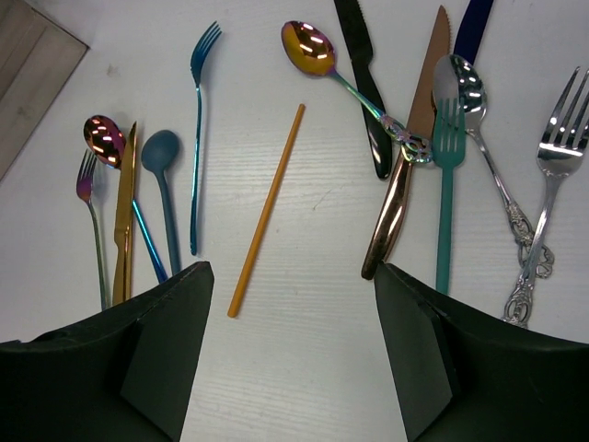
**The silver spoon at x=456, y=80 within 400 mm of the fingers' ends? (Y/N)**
Y

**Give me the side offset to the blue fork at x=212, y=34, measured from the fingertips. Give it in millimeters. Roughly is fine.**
left by 75

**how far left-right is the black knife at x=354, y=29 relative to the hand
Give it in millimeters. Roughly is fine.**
right by 50

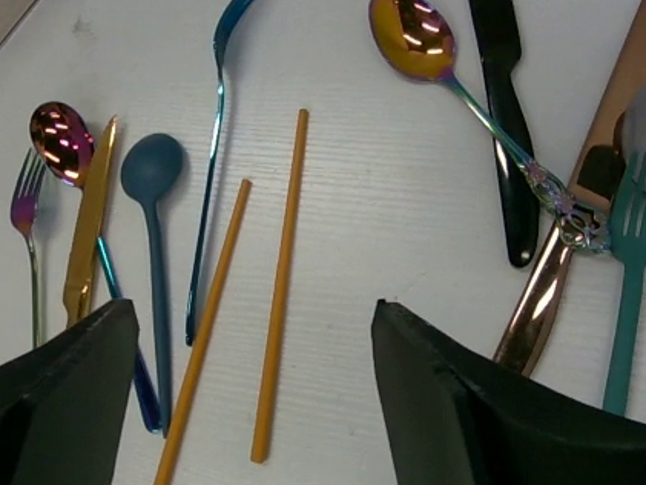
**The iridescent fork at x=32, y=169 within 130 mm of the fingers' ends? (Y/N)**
N

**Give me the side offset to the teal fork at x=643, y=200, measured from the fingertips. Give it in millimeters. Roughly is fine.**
right by 168

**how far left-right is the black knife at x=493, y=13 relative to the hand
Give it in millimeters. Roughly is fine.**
right by 118

